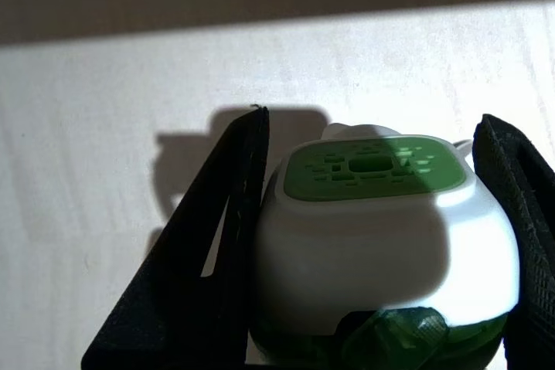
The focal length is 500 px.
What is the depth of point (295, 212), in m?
0.080
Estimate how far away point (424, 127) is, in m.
0.220
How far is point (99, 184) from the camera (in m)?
0.204
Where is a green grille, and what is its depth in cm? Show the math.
Position in the image: (379, 167)
Opposite edges: (285, 175), (457, 161)
Apparent span = √((457 - 285)² + (175 - 161)²) = 173 px
Physical span ≈ 3.1 cm
Depth = focal length × physical span / apparent span = 500 × 3.1 / 173 = 9.0 cm
